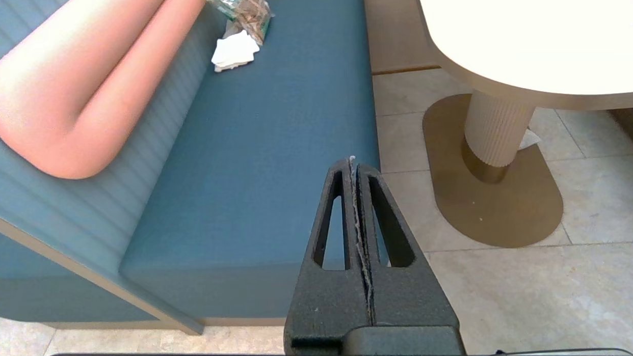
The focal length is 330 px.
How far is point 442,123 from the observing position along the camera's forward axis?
1.33 metres

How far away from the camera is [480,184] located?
3.693ft

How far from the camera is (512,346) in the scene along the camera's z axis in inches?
32.71

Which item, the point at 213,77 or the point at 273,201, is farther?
the point at 213,77

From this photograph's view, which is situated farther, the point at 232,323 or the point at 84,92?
the point at 232,323

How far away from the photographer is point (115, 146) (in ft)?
2.14

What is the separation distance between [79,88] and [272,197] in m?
0.40

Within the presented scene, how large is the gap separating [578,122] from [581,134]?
5.9 centimetres

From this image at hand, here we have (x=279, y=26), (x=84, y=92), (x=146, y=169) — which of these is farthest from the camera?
(x=279, y=26)

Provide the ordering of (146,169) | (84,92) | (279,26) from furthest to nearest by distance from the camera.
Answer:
1. (279,26)
2. (146,169)
3. (84,92)

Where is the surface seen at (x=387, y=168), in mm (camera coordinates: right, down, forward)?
(264, -34, 1243)

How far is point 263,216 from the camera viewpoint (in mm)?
687

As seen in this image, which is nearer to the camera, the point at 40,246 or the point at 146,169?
the point at 40,246

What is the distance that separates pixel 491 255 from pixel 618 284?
313 mm

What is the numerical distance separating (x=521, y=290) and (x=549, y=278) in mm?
89

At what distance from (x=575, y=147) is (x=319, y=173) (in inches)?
39.78

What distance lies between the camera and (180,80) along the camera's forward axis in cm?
95.0

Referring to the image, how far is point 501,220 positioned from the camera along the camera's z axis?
1037 millimetres

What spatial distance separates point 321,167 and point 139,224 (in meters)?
0.43

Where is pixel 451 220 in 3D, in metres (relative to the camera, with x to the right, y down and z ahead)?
(0.435, 0.137, 1.065)

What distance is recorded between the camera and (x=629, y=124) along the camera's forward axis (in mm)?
1156

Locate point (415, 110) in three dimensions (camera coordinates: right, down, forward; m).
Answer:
(0.416, -0.286, 1.410)

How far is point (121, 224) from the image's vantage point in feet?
2.43
